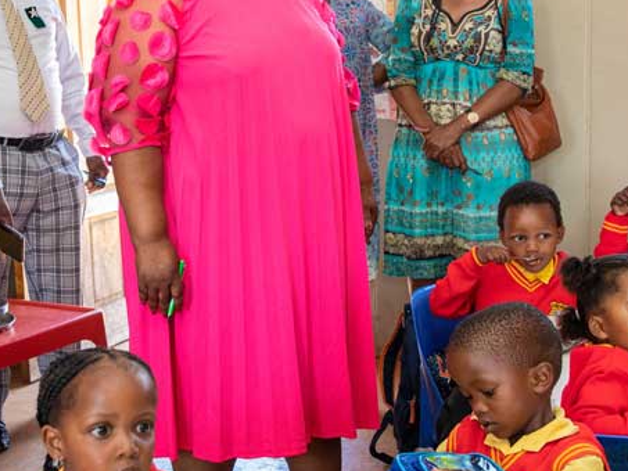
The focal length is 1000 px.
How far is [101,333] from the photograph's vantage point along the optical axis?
309 centimetres

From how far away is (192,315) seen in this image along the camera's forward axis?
2.03 m

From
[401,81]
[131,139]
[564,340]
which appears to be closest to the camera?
[131,139]

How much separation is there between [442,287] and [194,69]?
3.16ft

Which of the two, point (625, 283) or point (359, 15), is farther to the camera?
point (359, 15)

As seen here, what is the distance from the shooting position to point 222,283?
6.57 ft

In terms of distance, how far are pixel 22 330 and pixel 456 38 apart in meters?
1.75

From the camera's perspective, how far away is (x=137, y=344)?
2.03m

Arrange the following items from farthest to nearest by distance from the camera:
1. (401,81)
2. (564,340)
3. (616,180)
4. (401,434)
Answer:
(616,180) → (401,81) → (401,434) → (564,340)

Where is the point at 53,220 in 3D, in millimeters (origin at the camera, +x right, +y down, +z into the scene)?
(-946, -53, 3618)

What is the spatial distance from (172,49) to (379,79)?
86.3 inches

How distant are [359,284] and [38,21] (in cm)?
201

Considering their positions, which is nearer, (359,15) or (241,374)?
(241,374)

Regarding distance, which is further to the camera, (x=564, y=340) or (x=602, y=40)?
(x=602, y=40)

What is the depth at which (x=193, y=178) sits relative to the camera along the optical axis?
198 centimetres

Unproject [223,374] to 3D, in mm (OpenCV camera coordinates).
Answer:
(-182, 280, 2034)

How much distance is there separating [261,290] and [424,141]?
1.65 metres

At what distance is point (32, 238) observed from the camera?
11.9 feet

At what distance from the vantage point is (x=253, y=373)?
2.04 metres

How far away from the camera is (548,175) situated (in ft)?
14.4

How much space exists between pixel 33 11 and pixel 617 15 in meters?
2.35

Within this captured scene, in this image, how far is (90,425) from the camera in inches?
52.7

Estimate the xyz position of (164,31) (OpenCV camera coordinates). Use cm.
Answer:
(-29, -39, 191)
